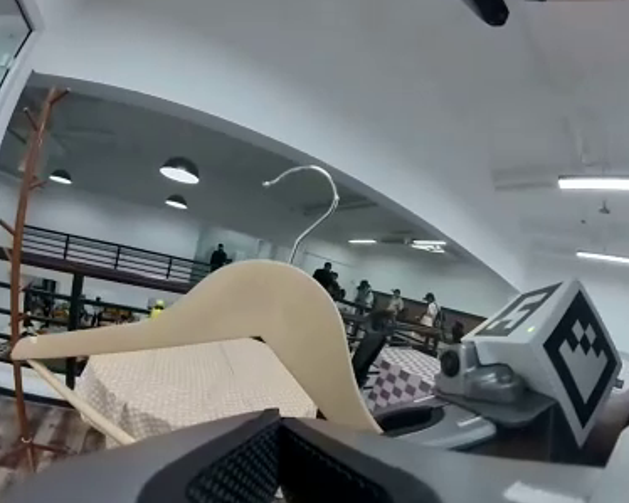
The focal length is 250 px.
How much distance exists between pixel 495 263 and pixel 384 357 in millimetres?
3638

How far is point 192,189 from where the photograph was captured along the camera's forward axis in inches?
243.15

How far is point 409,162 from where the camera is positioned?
2.777 metres

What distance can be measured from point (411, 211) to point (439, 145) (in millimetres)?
1105

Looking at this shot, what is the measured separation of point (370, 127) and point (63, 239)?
7654 millimetres

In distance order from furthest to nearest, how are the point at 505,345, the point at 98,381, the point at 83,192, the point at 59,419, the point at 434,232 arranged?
the point at 83,192, the point at 434,232, the point at 59,419, the point at 98,381, the point at 505,345

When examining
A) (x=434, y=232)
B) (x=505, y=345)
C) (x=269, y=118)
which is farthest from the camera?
(x=434, y=232)

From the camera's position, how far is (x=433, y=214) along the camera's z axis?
3035 mm

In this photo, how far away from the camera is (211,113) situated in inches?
64.08

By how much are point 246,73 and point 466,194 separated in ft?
10.728

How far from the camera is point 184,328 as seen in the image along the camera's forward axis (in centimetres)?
13.7

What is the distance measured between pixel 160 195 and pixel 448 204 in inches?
255.08

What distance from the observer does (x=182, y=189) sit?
6.074 meters

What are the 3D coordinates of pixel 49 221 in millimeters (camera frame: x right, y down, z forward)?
(-6960, -1119, 4693)

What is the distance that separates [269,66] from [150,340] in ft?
7.830

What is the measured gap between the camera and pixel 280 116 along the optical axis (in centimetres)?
193.1

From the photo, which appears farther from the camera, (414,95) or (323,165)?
(414,95)

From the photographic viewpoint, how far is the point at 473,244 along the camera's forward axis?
12.084 feet

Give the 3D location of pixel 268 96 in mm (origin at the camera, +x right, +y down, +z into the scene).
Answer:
(-334, -1241, 1881)

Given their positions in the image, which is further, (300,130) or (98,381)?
(300,130)

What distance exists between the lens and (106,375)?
2.016ft

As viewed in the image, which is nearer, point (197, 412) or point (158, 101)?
point (197, 412)

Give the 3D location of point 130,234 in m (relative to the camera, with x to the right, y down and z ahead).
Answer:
(-4.933, -0.603, 5.835)
